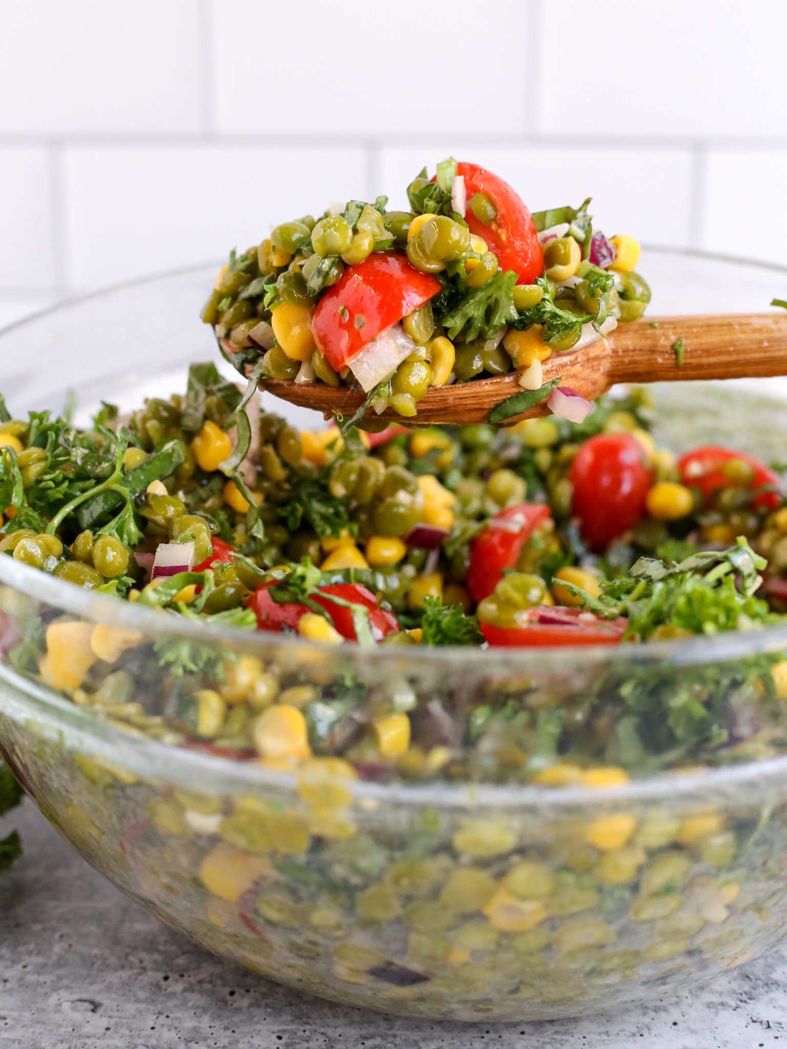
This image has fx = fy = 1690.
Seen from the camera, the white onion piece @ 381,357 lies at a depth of 13.3 inches.
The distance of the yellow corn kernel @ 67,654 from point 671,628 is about 4.1 inches.
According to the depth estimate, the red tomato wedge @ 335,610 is 12.8 inches from the camera.
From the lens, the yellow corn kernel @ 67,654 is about 11.4 inches away.
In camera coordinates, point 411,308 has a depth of 13.2 inches.
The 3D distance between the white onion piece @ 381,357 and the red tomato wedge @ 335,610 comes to 2.1 inches.
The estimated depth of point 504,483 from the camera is 17.7 inches.
